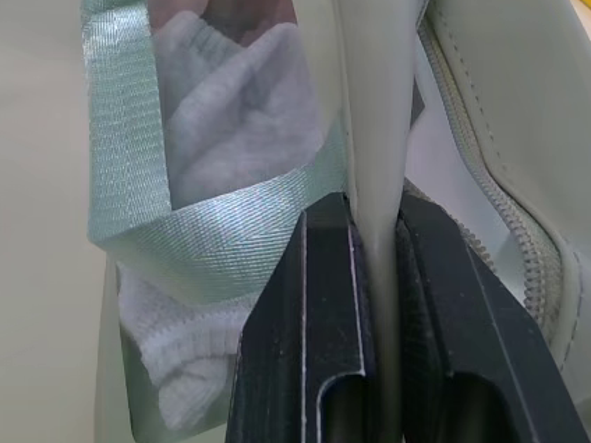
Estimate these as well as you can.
The distance between the lens and point (382, 401) is 7.1 cm.
The distance between the lens and point (155, 247) is 11.4 cm.
The distance between the lens and point (563, 96) is 10.9 cm.
The distance between the lens and point (329, 211) is 7.8 cm.
The distance between the lens and point (519, 70) is 11.4 cm.
The distance between the lens and point (455, 259) is 6.8 cm.
The distance between the lens and point (411, 422) is 6.8 cm.
